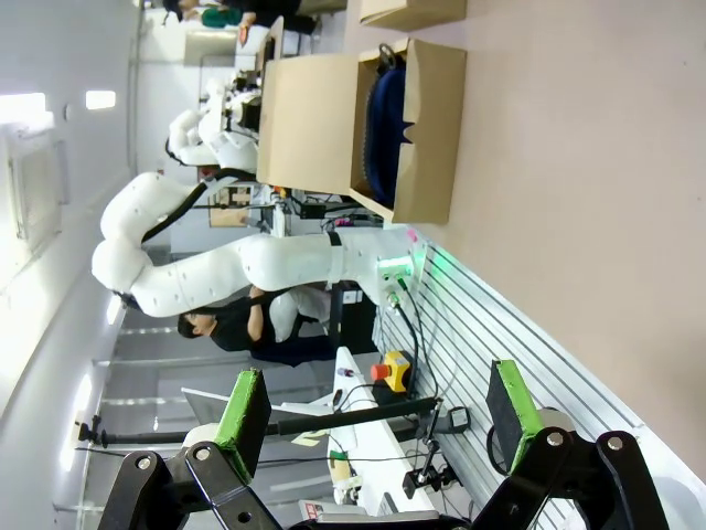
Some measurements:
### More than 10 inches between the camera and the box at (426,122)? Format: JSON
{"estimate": true}

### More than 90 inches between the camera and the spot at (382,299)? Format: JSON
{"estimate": false}

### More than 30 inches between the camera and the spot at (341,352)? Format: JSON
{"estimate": true}

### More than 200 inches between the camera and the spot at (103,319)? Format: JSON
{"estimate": false}

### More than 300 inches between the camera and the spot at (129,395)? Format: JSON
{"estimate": false}

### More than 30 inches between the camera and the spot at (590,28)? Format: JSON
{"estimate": false}

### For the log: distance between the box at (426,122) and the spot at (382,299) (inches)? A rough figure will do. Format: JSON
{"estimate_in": 21}

